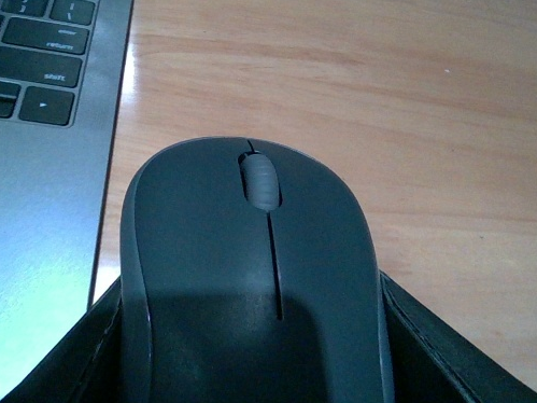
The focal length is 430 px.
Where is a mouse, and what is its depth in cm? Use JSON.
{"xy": [256, 345], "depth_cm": 7.5}
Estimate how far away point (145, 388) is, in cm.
7.3
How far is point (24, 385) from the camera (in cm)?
6.6
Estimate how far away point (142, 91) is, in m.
0.191
